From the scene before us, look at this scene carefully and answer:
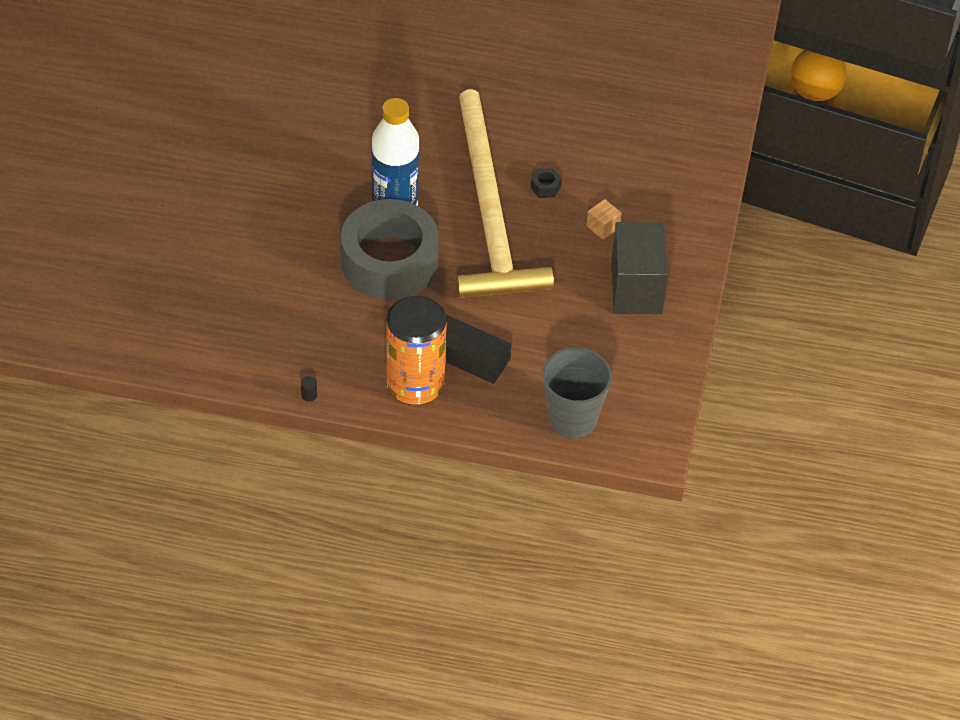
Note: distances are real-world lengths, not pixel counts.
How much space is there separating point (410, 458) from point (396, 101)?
1.04 metres

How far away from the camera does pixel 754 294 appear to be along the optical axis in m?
4.32

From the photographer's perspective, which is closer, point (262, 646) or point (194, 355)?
point (194, 355)

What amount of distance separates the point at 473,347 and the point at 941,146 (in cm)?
129.3

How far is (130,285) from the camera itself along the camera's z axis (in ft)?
10.52

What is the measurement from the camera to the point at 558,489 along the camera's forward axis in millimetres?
4082

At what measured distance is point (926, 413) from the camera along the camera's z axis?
164.83 inches

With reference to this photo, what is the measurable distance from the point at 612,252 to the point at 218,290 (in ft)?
1.51

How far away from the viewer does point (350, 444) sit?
4121 mm

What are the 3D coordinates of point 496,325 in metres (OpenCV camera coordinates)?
(0.019, -0.040, 3.186)

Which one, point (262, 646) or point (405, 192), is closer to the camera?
point (405, 192)

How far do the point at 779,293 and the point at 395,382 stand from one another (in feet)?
4.46

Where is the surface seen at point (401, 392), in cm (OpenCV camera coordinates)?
(-8.8, 3.6, 309.6)

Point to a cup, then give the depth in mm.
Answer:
[575, 390], 3108 mm

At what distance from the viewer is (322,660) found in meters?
3.89

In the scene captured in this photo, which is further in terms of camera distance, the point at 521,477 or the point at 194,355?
the point at 521,477

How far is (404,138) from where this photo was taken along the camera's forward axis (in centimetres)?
317.3

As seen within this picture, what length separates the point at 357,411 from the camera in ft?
10.19

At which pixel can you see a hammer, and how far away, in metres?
(492, 218), 3.250 metres
